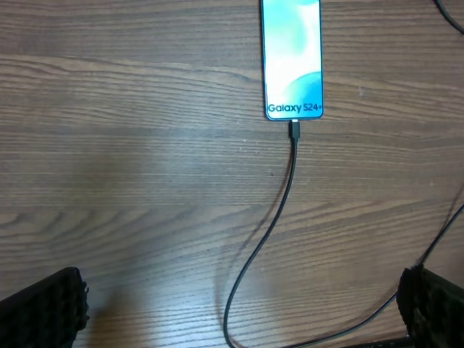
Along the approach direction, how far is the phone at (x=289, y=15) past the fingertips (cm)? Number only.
34.6

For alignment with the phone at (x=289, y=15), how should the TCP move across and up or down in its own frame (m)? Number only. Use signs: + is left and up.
(-0.064, 0.078)

